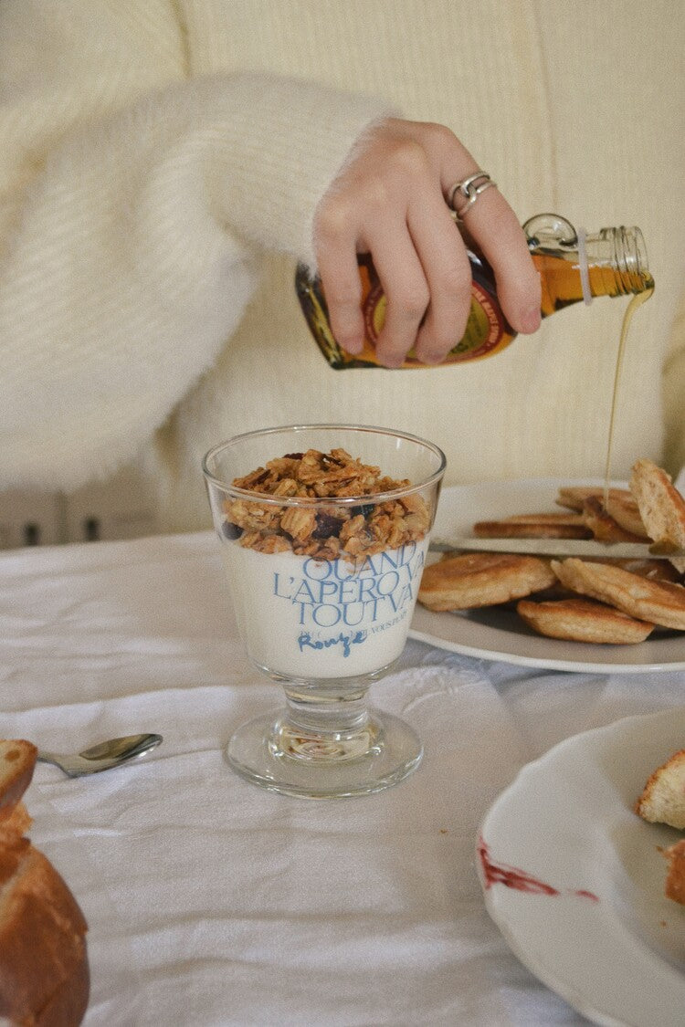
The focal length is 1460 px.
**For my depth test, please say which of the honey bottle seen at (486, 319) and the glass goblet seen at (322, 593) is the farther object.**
The honey bottle, I'd say.

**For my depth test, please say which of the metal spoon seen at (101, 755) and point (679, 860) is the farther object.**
The metal spoon seen at (101, 755), I'd say.

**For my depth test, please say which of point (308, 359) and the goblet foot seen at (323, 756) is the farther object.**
Point (308, 359), I'd say.

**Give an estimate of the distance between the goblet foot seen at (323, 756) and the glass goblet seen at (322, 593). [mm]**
They're about 67 millimeters apart.

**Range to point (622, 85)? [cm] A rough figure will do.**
It's about 82 centimeters away.

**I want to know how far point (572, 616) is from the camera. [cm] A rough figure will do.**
It's roughly 57 centimeters from the lens.

